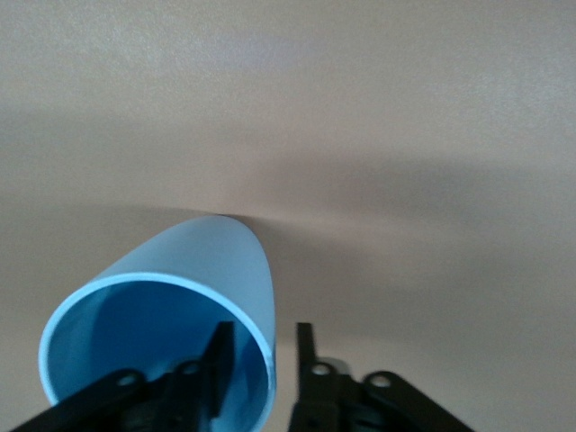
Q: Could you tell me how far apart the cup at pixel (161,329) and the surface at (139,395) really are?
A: 0.067 meters
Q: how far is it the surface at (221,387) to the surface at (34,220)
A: 0.160 meters
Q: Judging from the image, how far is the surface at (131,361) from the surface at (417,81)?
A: 0.194 meters
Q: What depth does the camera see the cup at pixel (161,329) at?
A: 0.170 meters
